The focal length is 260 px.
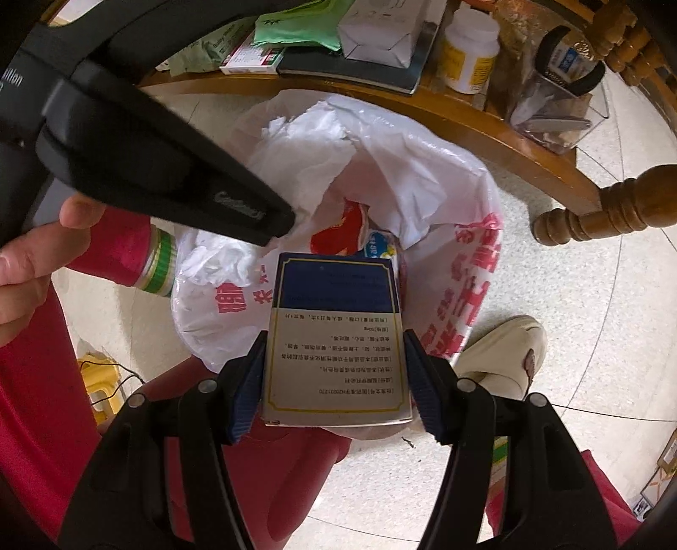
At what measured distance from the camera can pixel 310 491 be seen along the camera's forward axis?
0.697ft

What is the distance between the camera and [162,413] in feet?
0.20

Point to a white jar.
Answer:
(470, 51)

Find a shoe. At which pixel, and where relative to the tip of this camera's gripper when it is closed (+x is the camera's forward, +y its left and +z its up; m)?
[503, 351], offset (0.168, -0.227, -0.075)

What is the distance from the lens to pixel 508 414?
6.1 centimetres

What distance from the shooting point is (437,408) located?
0.07 meters

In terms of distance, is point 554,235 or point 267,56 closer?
point 267,56

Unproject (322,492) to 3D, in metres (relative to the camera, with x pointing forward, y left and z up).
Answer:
(0.407, 0.037, -0.471)

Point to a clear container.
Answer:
(558, 110)

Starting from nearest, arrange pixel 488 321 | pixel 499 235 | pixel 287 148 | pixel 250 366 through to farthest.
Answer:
pixel 250 366, pixel 287 148, pixel 499 235, pixel 488 321

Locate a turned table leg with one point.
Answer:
(609, 211)

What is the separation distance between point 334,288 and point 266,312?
0.15 metres

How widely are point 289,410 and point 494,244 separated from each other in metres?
0.15

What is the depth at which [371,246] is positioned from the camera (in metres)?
0.33

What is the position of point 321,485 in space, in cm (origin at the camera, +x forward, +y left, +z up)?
(23.6, 2.1, -26.0)

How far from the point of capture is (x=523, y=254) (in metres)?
0.34

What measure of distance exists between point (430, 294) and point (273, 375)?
18.6cm

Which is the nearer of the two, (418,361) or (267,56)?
(418,361)

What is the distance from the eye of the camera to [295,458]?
0.788ft

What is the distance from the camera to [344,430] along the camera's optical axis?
16.5 cm

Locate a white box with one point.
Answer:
(381, 30)

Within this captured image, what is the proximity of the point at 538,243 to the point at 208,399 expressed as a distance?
462mm
